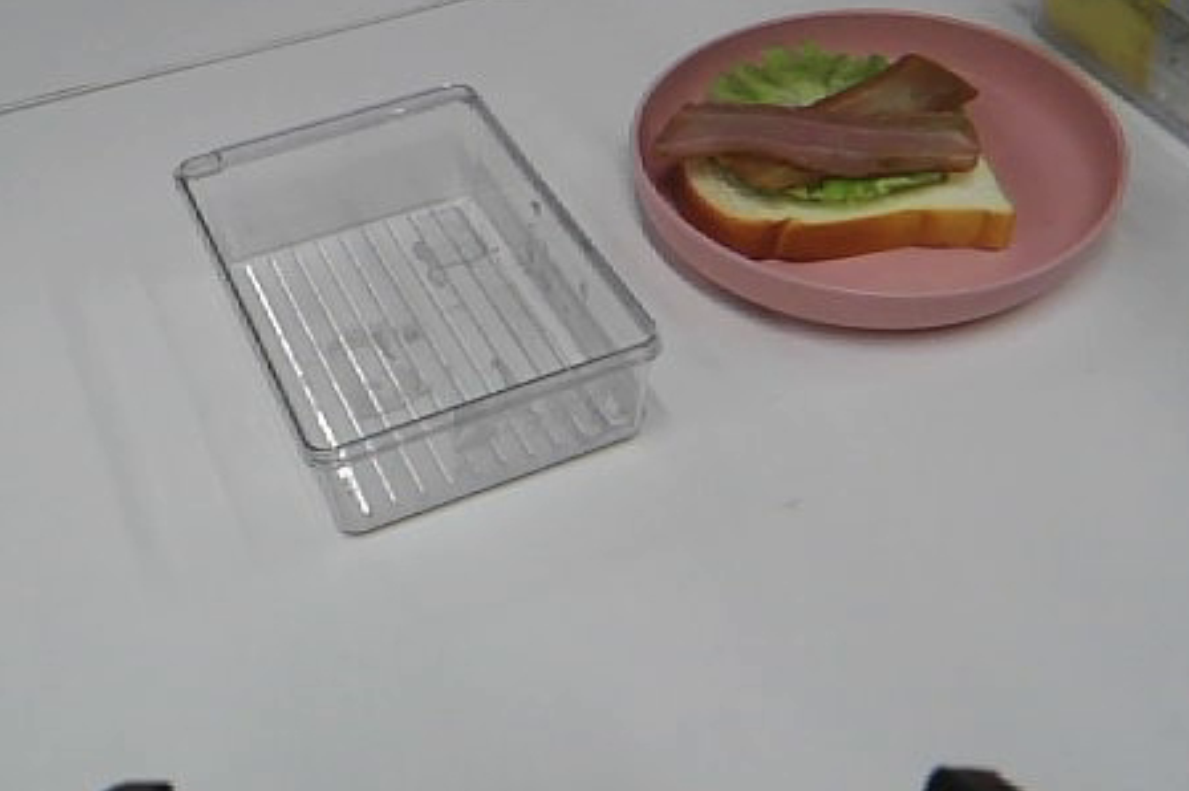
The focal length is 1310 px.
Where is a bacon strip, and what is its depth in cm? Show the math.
Location: (800, 136)
Opposite edges: (662, 134), (977, 148)
Apparent size = √((977 - 662)² + (148 - 134)²) = 315 px
Actual size ≈ 13.5 cm
Distance from the camera = focal length · actual size / apparent size = 1310 · 13.5 / 315 = 56.1 cm
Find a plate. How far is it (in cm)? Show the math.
Location: (1047, 128)
Opposite edges: (635, 169), (1123, 169)
Apparent size = 1123 - 635 = 488 px
Actual size ≈ 20.3 cm
Distance from the camera = focal length · actual size / apparent size = 1310 · 20.3 / 488 = 54.5 cm
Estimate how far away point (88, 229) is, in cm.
59.4
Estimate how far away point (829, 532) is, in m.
0.47
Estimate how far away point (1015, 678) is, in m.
0.42
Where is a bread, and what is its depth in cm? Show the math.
Location: (964, 211)
Opposite edges: (683, 211), (1012, 211)
Apparent size = 1012 - 683 = 329 px
Actual size ≈ 13.5 cm
Distance from the camera = focal length · actual size / apparent size = 1310 · 13.5 / 329 = 53.8 cm
